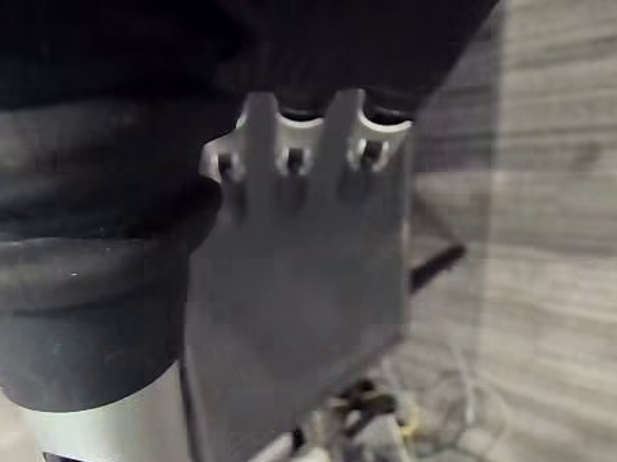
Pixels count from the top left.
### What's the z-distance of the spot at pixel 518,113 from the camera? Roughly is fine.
Maybe 0.64 metres.

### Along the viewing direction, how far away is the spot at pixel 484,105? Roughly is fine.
The spot at pixel 484,105 sits about 0.66 metres away.

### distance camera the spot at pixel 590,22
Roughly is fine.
About 0.55 metres from the camera.

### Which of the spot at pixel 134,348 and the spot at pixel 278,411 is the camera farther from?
The spot at pixel 278,411, by depth.

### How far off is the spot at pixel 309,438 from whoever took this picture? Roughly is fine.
The camera is 1.16 metres from the spot at pixel 309,438.

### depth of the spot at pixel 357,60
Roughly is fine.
Looks like 0.08 metres.

